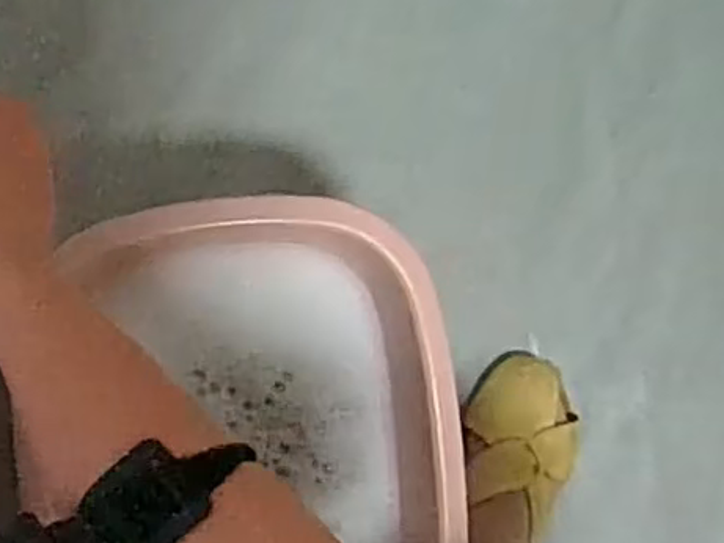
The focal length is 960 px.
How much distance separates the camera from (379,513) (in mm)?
719

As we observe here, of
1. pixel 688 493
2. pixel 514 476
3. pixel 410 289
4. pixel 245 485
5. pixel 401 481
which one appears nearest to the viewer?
pixel 245 485

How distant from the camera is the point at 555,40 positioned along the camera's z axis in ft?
3.23

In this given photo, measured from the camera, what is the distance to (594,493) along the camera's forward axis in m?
1.00

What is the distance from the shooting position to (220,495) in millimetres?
347

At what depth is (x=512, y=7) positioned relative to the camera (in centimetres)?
97.4

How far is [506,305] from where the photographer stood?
39.26 inches

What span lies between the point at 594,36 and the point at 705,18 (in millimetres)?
100

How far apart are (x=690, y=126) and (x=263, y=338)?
0.51 metres

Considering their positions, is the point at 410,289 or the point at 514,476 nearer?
the point at 410,289

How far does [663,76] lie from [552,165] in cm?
12.9

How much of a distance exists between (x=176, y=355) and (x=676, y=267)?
1.771ft

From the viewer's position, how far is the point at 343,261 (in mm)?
688

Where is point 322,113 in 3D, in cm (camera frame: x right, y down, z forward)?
(-4.0, -14.8, 93.0)

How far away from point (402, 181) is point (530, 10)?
0.20m

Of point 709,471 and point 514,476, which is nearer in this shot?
point 514,476

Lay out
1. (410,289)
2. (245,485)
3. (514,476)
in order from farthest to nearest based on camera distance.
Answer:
(514,476) > (410,289) > (245,485)

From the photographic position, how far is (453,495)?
0.65 m

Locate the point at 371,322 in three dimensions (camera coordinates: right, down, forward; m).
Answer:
(0.005, 0.037, 0.697)

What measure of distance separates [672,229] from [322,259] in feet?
1.48

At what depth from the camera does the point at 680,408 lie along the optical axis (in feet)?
3.24

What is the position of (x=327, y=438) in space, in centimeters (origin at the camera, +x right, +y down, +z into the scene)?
(-2.6, 12.3, 71.0)
